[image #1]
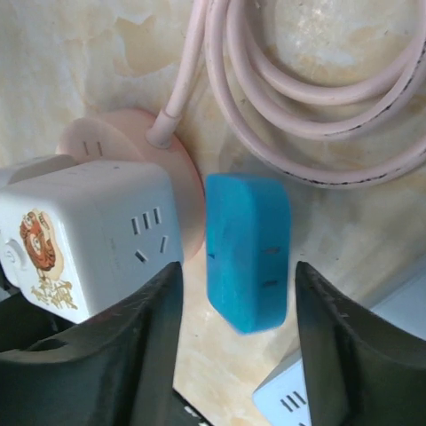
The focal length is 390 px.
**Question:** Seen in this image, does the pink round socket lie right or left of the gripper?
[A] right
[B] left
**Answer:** [B]

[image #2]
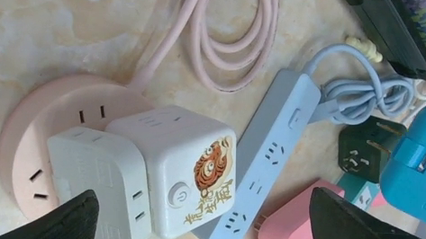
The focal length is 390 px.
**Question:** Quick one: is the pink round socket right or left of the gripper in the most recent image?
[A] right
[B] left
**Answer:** [B]

